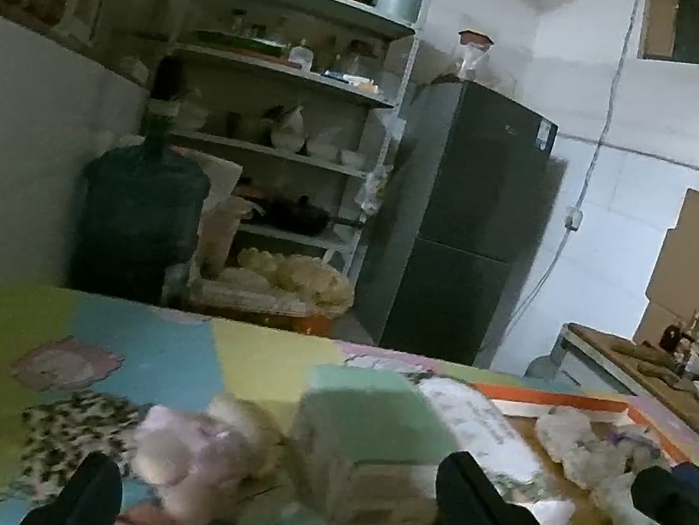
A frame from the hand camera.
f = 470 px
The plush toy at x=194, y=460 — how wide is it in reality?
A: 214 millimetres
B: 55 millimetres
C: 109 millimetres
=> B
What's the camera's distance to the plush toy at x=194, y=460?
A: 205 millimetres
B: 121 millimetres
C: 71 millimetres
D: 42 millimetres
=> A
